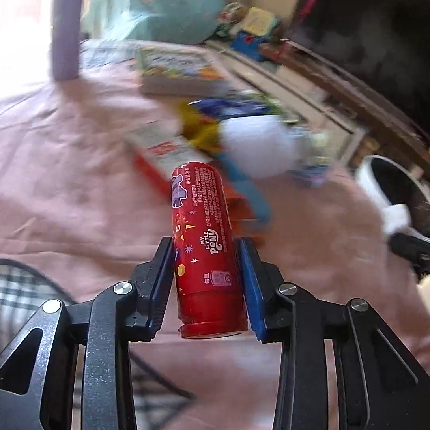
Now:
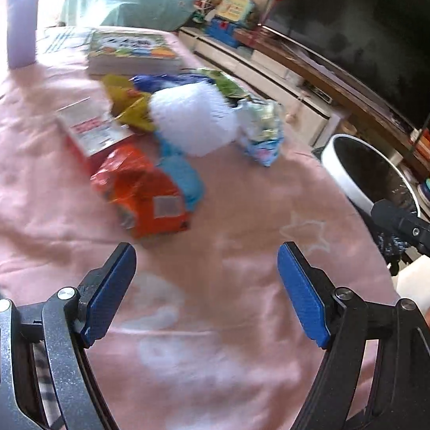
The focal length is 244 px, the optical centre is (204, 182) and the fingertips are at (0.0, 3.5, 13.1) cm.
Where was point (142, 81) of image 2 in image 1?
[205, 106]
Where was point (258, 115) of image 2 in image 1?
[310, 143]
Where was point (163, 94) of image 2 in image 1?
[234, 123]
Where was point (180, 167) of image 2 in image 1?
[250, 191]
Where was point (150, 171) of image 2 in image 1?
[230, 196]
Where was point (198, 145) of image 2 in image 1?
[264, 171]
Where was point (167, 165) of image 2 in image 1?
[241, 189]
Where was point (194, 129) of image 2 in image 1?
[265, 158]
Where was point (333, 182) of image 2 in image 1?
[372, 203]
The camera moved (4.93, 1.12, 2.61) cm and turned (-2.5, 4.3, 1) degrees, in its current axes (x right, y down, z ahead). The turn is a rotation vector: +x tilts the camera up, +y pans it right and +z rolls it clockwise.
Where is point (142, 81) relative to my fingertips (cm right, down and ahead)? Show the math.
Match in image 1: (205, 106)
Lens distortion: too large to triangulate
Estimated depth: about 25.8 cm
Right of the camera: about -7.1 cm
Down from the camera: about -11.7 cm
Offset = (right, down, depth) - fingertips = (-7.1, -11.7, 25.8) - (0.0, 3.5, 13.1) = (-7.1, -15.2, 12.7) cm
Between the fingers? no
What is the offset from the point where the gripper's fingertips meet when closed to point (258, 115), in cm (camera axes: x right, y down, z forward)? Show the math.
Match in image 1: (310, 143)
Lens distortion: too large to triangulate
Estimated depth: about 24.6 cm
Right of the camera: about 5.7 cm
Down from the camera: about -7.1 cm
Offset = (right, down, depth) - fingertips = (5.7, -7.1, 24.6) - (0.0, 3.5, 13.1) = (5.7, -10.6, 11.5) cm
Between the fingers? no
